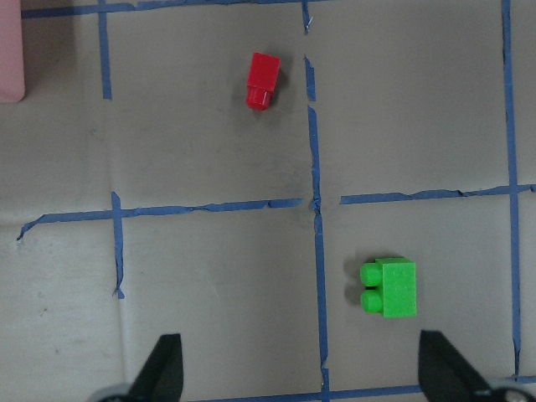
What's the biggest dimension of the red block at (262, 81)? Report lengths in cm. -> 6.1
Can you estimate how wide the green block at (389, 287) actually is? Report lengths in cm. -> 5.9
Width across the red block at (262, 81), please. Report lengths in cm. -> 3.2
